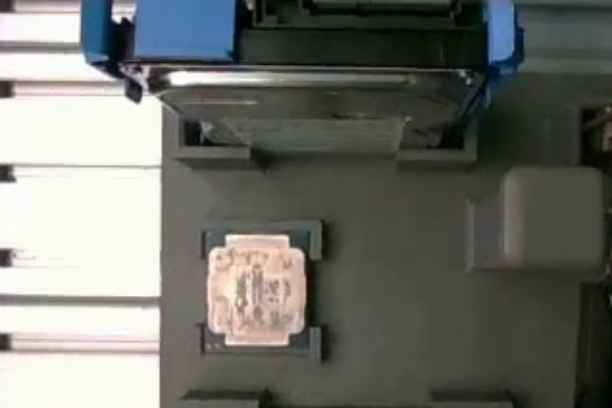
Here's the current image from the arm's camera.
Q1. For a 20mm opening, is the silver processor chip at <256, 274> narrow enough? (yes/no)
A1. no

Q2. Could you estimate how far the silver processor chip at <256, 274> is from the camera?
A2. 335mm

